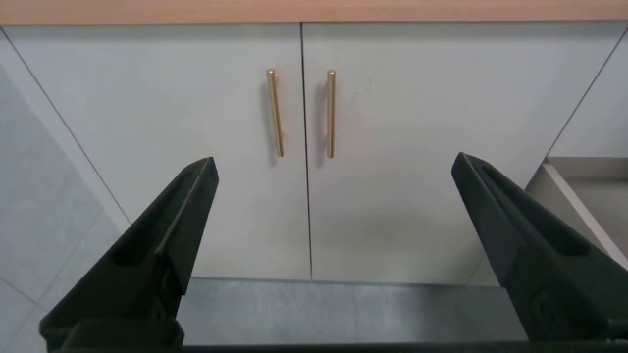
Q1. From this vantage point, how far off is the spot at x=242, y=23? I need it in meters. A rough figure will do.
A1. 0.36

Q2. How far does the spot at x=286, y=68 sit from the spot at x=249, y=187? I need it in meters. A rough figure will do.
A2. 0.22

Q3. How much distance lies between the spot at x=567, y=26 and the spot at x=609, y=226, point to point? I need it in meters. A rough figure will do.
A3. 0.42

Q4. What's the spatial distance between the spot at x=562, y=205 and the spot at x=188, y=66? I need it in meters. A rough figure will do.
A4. 0.62

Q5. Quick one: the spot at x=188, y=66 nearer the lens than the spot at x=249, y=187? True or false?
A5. True

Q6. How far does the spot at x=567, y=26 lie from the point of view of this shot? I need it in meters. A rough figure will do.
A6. 0.35

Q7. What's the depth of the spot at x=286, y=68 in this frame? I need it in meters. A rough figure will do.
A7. 0.39

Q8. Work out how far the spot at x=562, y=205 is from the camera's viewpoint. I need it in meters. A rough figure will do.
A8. 0.54

